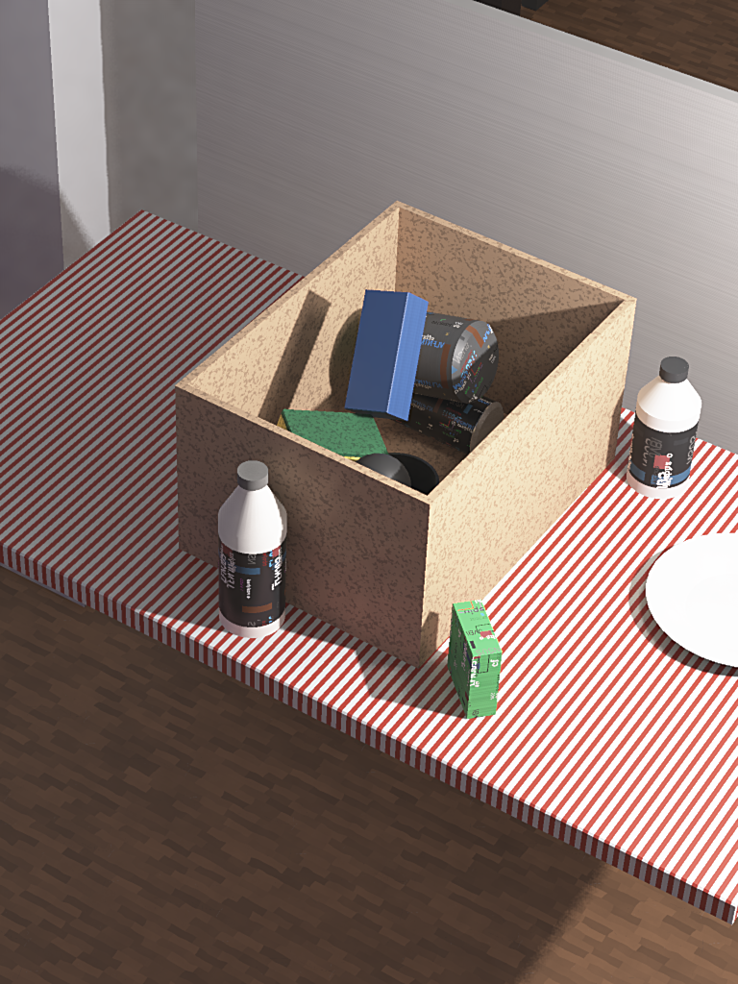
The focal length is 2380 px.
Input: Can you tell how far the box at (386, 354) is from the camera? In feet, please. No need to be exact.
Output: Roughly 8 feet.
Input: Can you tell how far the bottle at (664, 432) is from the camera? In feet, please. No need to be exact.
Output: Roughly 8 feet.
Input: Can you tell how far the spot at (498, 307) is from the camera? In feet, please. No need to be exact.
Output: Roughly 9 feet.
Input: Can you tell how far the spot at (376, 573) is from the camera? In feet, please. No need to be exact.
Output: Roughly 8 feet.
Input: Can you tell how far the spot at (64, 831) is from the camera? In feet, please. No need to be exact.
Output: Roughly 11 feet.
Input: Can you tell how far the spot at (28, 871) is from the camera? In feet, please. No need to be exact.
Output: Roughly 11 feet.
